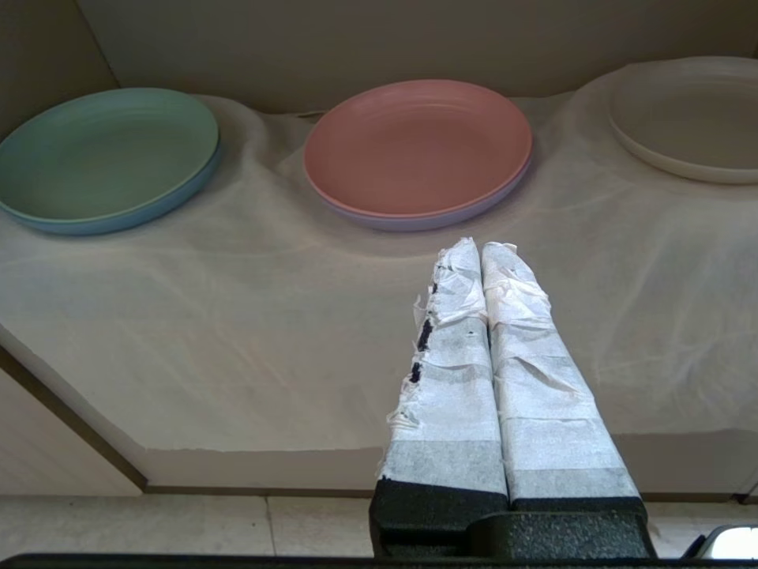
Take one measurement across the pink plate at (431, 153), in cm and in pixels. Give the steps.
Actual span ≈ 19.2 cm
Opposite edges: (305, 169), (533, 141)
Span in the image = √((533 − 305)² + (169 − 141)²) = 230 px
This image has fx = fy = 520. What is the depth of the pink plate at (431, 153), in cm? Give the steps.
Depth = focal length × actual span ÷ span in the image = 520 × 19.2 ÷ 230 = 43.4 cm
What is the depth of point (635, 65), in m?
0.537
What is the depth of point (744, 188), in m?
0.398
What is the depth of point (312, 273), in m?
0.379
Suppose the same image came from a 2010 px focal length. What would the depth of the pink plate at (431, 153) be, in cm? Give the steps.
Depth = focal length × actual span ÷ span in the image = 2010 × 19.2 ÷ 230 = 167.8 cm
